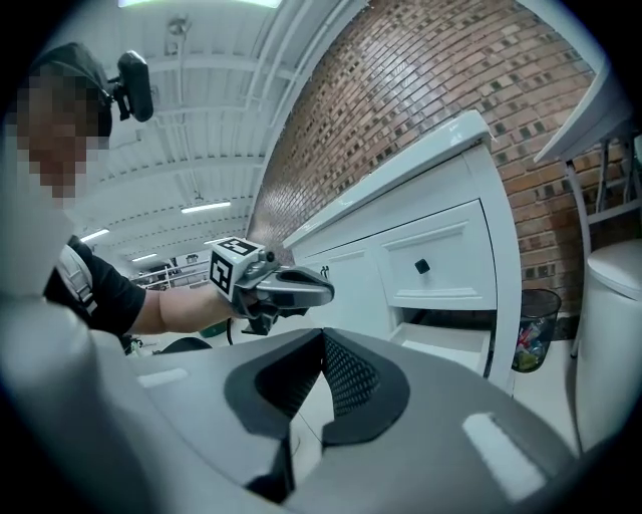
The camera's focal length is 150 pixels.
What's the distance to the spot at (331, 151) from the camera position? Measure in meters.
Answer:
1.205 meters
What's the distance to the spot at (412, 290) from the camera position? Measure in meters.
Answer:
0.362 meters
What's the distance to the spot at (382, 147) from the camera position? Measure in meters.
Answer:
0.798 meters
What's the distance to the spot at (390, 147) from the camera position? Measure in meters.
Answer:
0.756 meters
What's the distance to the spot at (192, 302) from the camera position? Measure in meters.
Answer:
0.225 meters
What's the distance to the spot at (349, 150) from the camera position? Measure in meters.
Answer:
1.034 meters
